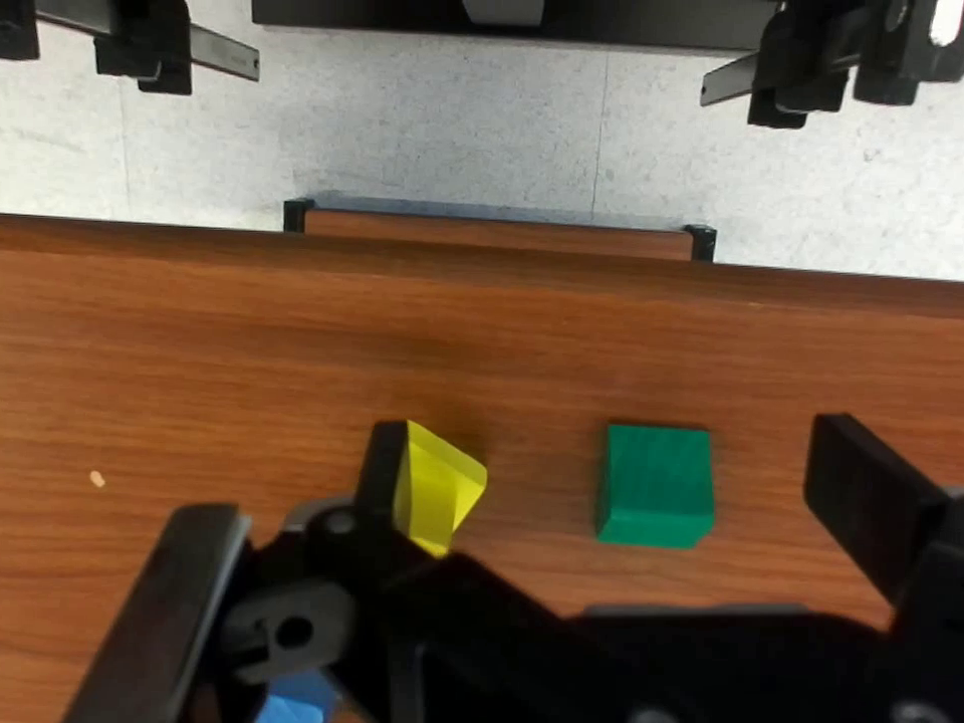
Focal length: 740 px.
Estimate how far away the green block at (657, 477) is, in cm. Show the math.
Physical size: about 3.4 cm
Edge pixels: (653, 545), (661, 427)
Apparent size = sqrt((661 - 653)^2 + (545 - 427)^2) = 118 px
Depth = focal length * physical size / apparent size = 740 * 3.4 / 118 = 21.3 cm
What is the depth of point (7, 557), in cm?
24.6
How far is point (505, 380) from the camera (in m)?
0.217
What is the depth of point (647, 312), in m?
0.209
